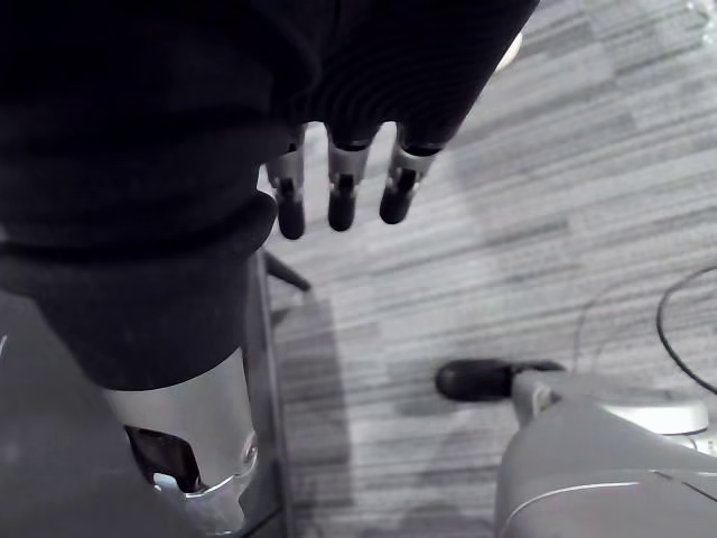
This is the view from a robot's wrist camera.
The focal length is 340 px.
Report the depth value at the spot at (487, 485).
20.0 inches
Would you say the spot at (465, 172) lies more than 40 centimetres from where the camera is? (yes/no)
yes
